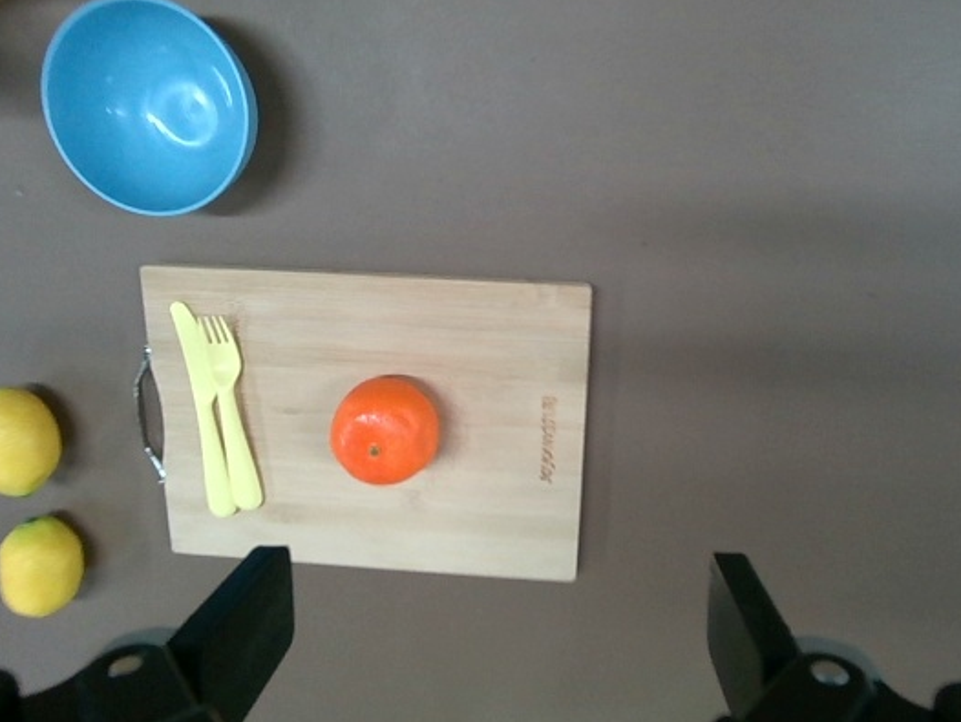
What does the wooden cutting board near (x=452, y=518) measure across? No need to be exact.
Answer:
326 millimeters
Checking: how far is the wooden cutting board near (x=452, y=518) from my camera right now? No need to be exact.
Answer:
555 millimeters
